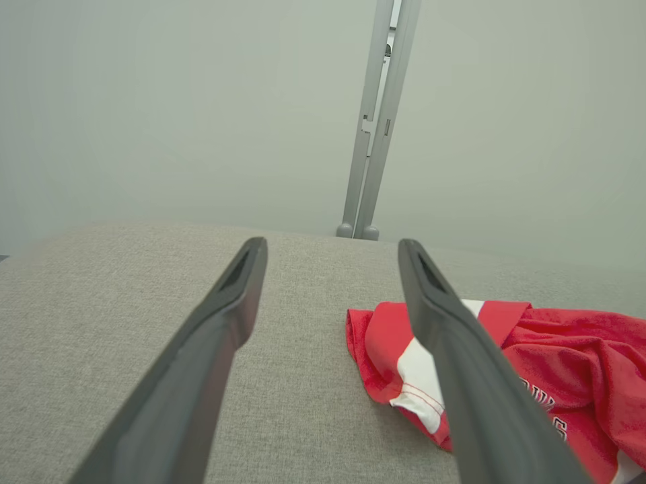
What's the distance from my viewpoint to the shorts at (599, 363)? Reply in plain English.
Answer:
Roughly 22.2 cm.
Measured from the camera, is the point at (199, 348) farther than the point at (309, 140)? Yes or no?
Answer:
no
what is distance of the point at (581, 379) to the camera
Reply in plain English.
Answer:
22.6 cm or so.
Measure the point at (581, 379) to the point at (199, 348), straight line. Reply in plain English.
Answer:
Straight line: 26.9 cm.
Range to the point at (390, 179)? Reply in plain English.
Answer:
Depth: 78.2 cm.
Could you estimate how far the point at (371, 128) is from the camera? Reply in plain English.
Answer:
Somewhere near 72.3 cm.
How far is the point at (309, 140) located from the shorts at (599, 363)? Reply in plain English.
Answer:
Best guess: 63.3 cm.
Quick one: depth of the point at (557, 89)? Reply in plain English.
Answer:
Roughly 69.4 cm from the viewpoint.
